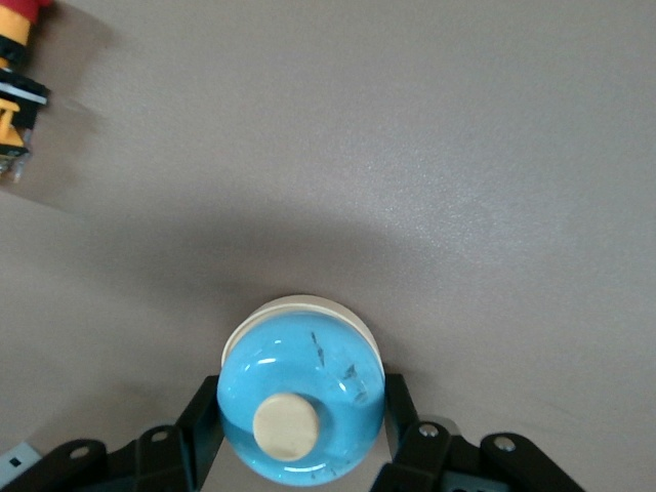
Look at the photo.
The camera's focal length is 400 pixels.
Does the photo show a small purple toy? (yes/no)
No.
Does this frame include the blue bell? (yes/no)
Yes.
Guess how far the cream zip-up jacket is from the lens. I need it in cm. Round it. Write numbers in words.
Not in the image.
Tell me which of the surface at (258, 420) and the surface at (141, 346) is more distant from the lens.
The surface at (141, 346).
